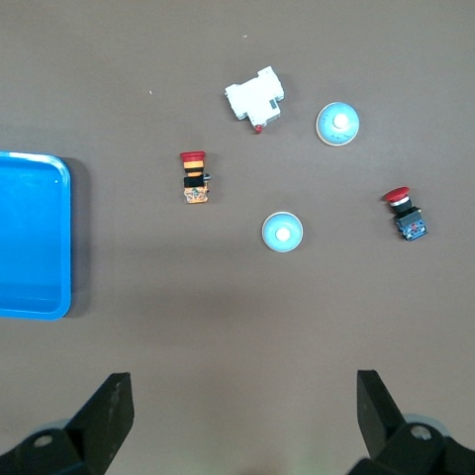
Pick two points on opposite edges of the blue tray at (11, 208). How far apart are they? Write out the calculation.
True span ~ 25.7 cm
Edge pixels: (10, 152), (10, 316)
Span in pixels = 316 - 152 = 164 px
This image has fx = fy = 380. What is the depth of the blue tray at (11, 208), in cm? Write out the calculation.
Distance from the camera = focal length * true span / span in pixels = 380 * 25.7 / 164 = 59.5 cm
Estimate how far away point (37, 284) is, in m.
0.632
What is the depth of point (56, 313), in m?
0.601
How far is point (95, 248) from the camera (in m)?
0.625
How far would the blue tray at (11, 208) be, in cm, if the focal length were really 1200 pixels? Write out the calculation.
Distance from the camera = focal length * true span / span in pixels = 1200 * 25.7 / 164 = 188.0 cm
